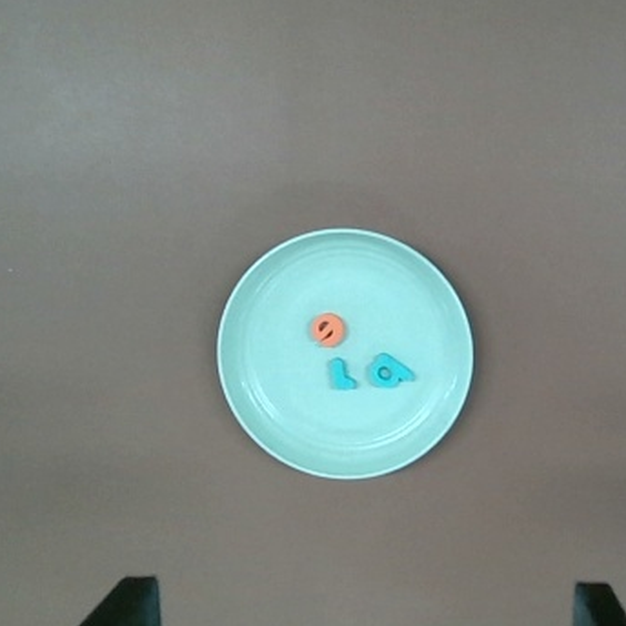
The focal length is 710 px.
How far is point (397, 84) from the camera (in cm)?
53.5
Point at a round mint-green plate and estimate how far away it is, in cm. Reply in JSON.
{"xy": [308, 401], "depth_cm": 57.0}
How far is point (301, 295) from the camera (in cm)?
55.5
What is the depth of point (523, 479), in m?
0.584
